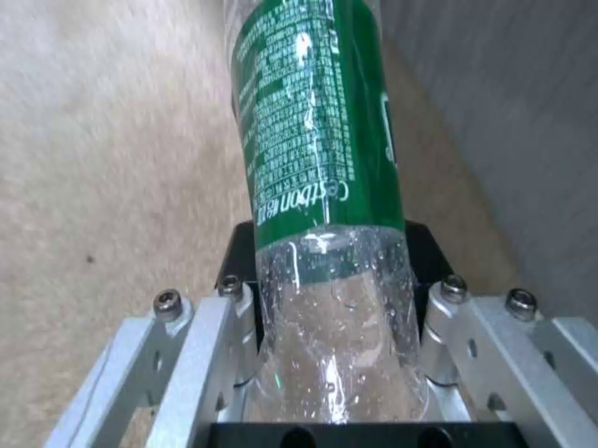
(1) is the spot at pixel <422, 176> closer than 800 mm to the camera
Solution: yes
(2) What's the distance to the spot at pixel <210, 28> from the camera position?
Solution: 431 mm
(3) Depth of the spot at pixel <222, 206> from the viewer?
Solution: 325 mm
(4) How far back from the lens is the spot at pixel <145, 68>?
Solution: 397 mm
(5) Where along the depth axis is the spot at pixel <69, 152>, counting from the camera?
Solution: 332 mm
(6) is the spot at pixel <141, 45> closer than 820 mm to the camera
Solution: yes
(7) Distance of the spot at pixel <468, 116> from the lens?
Solution: 298 mm
